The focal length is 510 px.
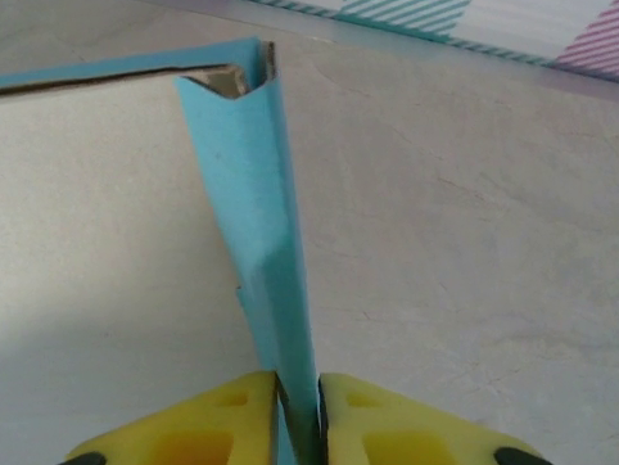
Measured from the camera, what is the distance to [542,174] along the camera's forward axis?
1.198 feet

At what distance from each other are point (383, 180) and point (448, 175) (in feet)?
0.156

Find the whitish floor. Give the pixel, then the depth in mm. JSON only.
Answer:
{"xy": [58, 17], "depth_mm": 339}

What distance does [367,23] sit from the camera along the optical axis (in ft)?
1.271

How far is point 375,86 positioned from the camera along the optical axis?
362 mm

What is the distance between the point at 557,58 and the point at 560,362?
0.761 feet

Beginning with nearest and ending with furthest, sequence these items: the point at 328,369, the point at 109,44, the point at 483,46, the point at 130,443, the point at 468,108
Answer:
the point at 130,443 < the point at 328,369 < the point at 109,44 < the point at 468,108 < the point at 483,46

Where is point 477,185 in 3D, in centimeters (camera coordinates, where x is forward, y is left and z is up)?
(35.6, -11.7, 3.3)

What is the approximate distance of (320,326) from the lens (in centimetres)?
31.7

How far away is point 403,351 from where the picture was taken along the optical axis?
1.054ft

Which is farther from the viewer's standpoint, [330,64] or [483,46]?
[483,46]

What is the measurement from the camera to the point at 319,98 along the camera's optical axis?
13.91 inches

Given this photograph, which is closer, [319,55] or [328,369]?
[328,369]

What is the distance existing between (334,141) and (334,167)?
19 millimetres

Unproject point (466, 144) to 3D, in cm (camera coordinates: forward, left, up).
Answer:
(36.2, -11.2, 6.3)

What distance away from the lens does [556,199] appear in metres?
0.362

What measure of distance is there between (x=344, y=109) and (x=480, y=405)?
0.697 ft

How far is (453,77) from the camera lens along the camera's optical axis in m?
0.373

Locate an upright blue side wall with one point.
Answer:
(251, 194)
